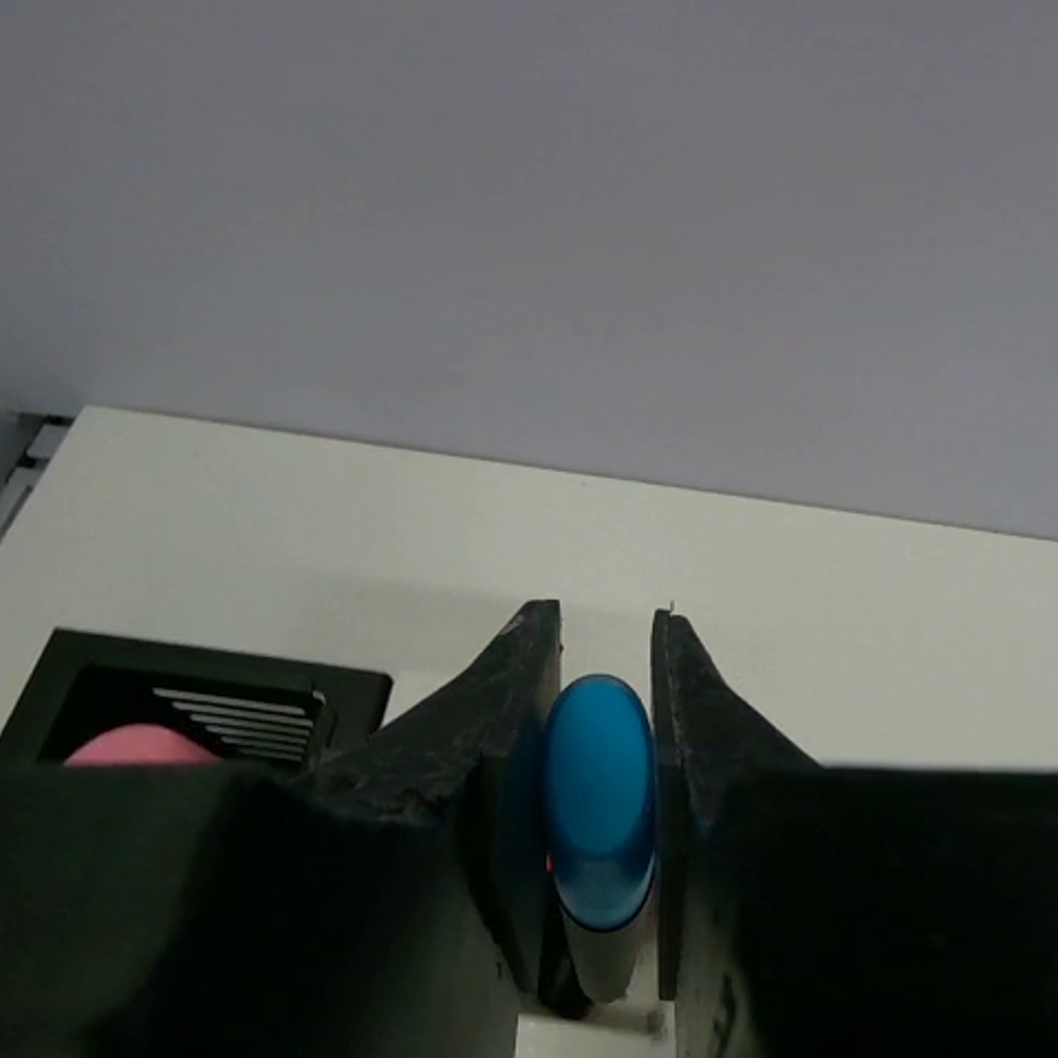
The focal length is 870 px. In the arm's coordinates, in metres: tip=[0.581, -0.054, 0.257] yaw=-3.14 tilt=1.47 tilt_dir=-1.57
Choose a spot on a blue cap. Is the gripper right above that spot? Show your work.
Blue cap: at (600, 748)
Where the gripper would land: (612, 905)
Offset right in the image ≈ 0.001 m
Offset up in the image ≈ -0.032 m, ignoring height (the point only appears above the landing spot because of the viewpoint)
Image right, in the arm's axes = (cos(yaw), sin(yaw)) = (cos(-3.14), sin(-3.14)) = (-1.000, -0.002)
Image up, in the arm's axes = (-sin(yaw), cos(yaw)) = (0.002, -1.000)
Move = offset right × image right + offset up × image up = 0.001 × (-1.000, -0.002) + (-0.032) × (0.002, -1.000) = (-0.001, 0.032) m
Target = tip + move = (0.581, -0.054) + (-0.001, 0.032) = (0.580, -0.022) m
Length of the move = √((-0.001)² + 0.032²) = 0.032 m
Lined up (within 0.02 m)? 0.032 ≥ 0.02, so no
